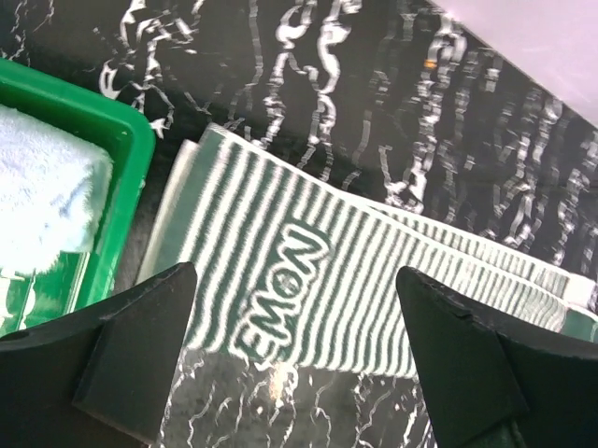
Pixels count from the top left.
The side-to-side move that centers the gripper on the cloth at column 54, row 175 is 13.1cm to the left.
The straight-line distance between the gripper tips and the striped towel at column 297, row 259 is 19.6cm.
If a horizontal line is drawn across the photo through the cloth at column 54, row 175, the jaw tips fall below it.
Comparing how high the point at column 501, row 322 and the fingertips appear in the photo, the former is lower.
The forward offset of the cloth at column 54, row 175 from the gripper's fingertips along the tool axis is 6.5cm.
